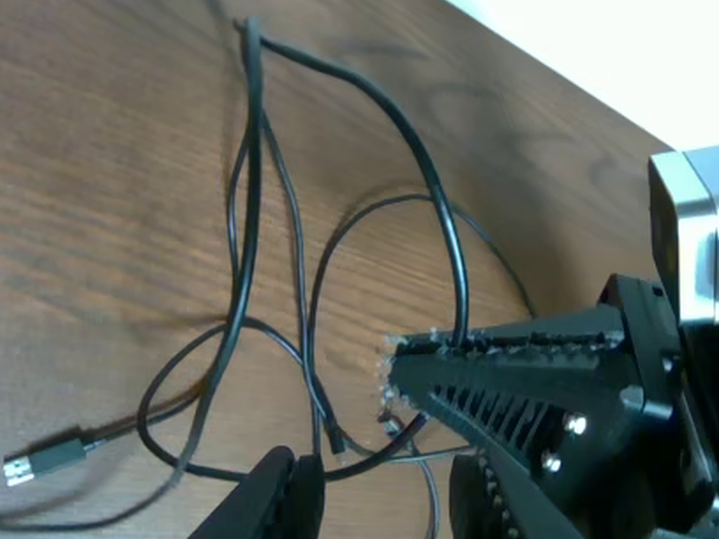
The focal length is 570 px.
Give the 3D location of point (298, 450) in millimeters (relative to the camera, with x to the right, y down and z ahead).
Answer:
(-44, 131, 417)

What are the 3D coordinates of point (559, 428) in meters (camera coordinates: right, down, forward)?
(0.066, 0.053, 0.185)

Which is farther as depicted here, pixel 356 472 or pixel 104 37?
pixel 356 472

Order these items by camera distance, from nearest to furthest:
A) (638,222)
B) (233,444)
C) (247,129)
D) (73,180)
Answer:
(73,180)
(233,444)
(247,129)
(638,222)

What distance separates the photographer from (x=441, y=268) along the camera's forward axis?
50.2cm

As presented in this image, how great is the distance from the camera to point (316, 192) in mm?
443

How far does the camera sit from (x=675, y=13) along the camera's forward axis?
1.638 ft

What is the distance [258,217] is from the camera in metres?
0.415

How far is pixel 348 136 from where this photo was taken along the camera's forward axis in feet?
1.521

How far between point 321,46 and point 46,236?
9.76 inches

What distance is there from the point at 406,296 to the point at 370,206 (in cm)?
8.0

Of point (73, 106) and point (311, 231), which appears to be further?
point (311, 231)

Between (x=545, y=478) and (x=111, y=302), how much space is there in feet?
0.918

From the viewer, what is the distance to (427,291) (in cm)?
49.1

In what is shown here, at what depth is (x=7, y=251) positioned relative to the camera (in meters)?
0.335

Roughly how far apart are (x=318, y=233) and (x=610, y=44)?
361 millimetres

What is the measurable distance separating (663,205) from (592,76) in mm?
519

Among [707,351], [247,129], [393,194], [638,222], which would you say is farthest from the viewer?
[638,222]

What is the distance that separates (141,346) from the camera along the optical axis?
0.367 m

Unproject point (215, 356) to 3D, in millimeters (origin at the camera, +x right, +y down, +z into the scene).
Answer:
(-97, 59, 392)

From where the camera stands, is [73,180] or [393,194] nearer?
[73,180]

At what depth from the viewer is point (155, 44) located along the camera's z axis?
1.278 ft

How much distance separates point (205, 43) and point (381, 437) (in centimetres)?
32.2
